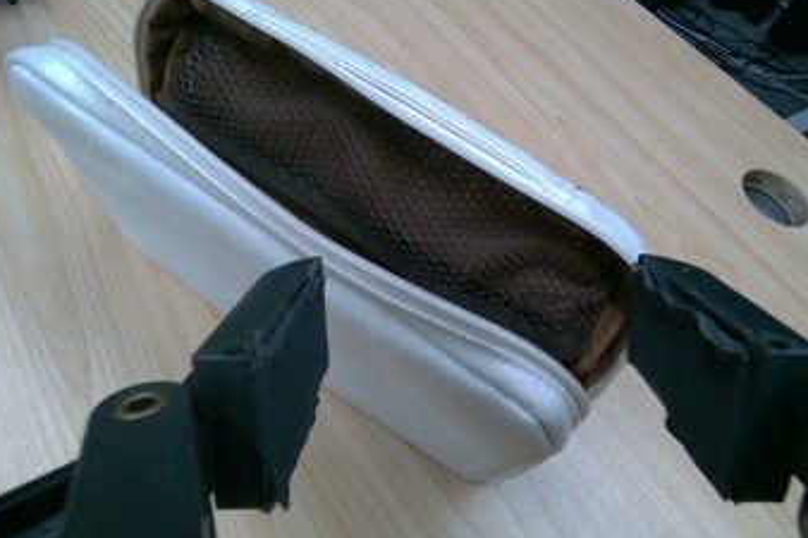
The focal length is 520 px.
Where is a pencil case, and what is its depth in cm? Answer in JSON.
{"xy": [278, 156], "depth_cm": 20.2}
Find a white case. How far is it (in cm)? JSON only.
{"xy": [460, 386], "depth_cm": 13.0}
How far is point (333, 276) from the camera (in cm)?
12.9
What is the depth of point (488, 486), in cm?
20.7
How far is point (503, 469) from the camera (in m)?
0.173
